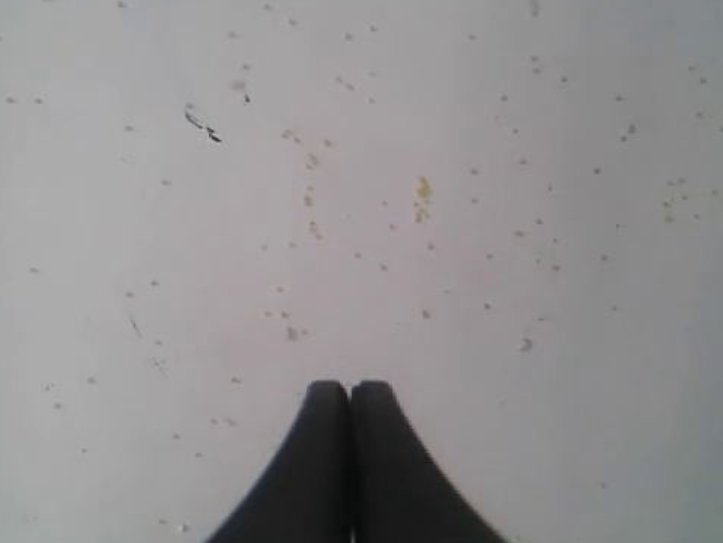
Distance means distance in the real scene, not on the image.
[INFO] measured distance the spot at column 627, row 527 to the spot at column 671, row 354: 0.066 meters
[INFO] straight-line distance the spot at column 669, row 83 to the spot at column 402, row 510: 0.206 meters
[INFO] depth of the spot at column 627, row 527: 0.276 meters
